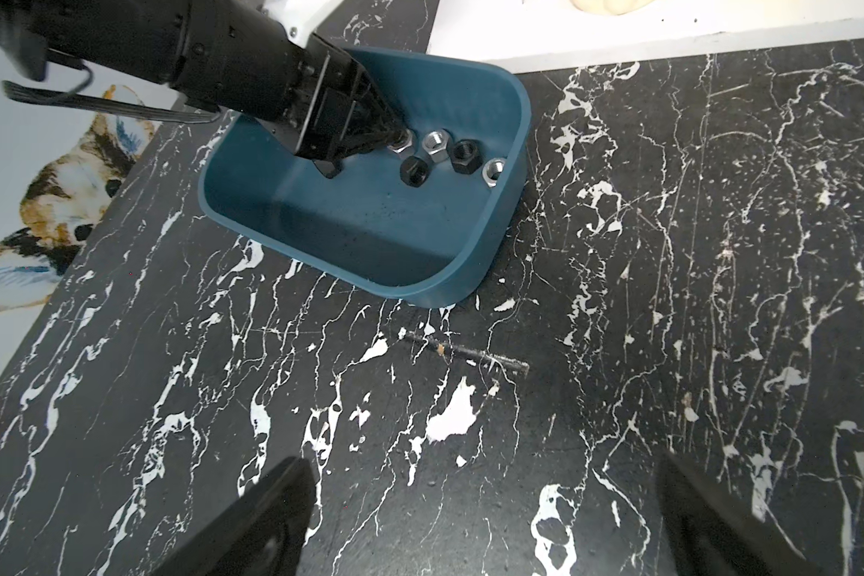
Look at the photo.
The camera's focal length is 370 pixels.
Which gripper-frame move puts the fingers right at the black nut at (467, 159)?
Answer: 18 mm left, 28 mm up, 236 mm forward
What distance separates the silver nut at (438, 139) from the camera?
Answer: ~318 mm
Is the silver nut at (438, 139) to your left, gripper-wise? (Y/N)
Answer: Y
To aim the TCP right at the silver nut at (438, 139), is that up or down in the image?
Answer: up
